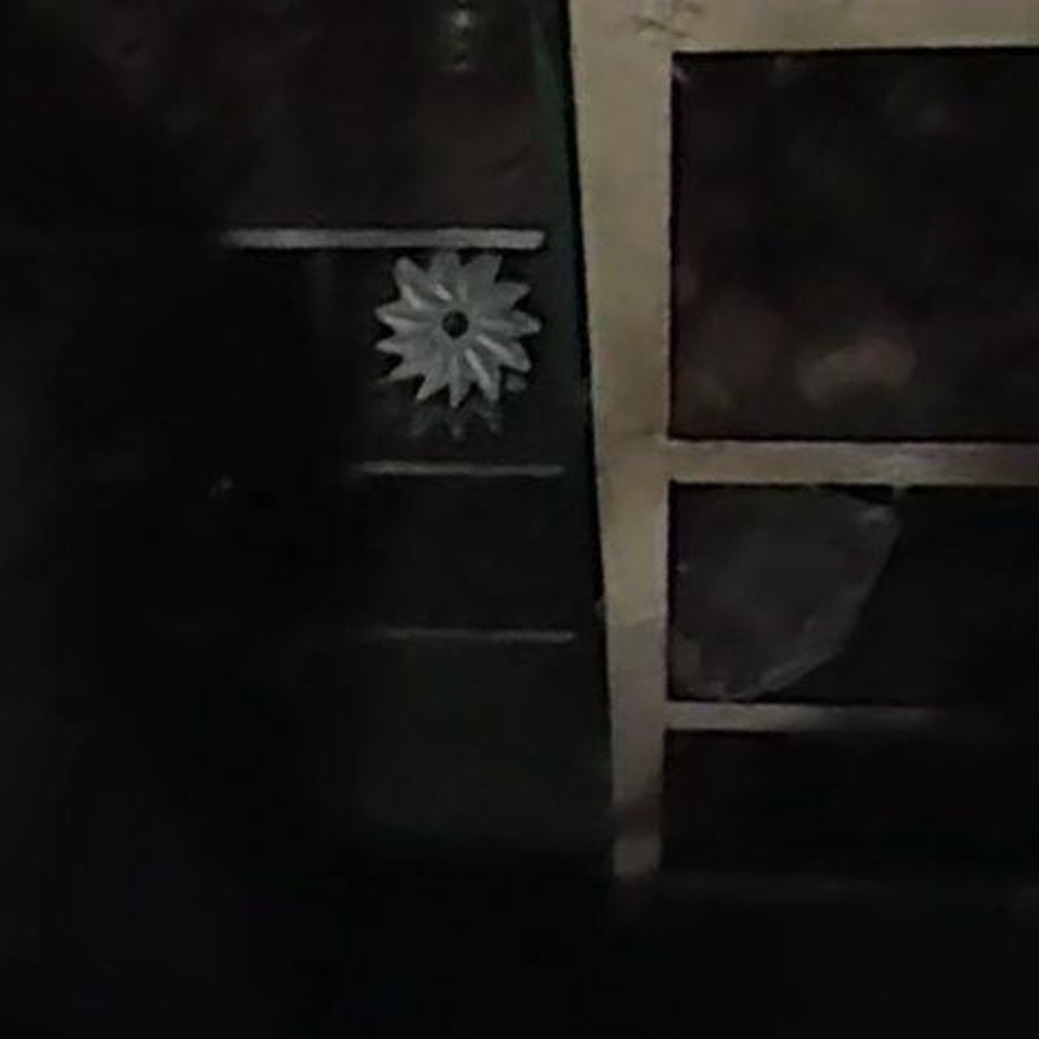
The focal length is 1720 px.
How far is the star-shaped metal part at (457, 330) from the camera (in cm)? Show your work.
Opposite edges: (378, 322), (541, 323)
Physical size ≈ 12.4 cm
Size in the image = √((541 − 378)² + (323 − 322)²) = 163 px
Distance from the camera = focal length × physical size ÷ size in the image = 1720 × 12.4 ÷ 163 = 130.8 cm
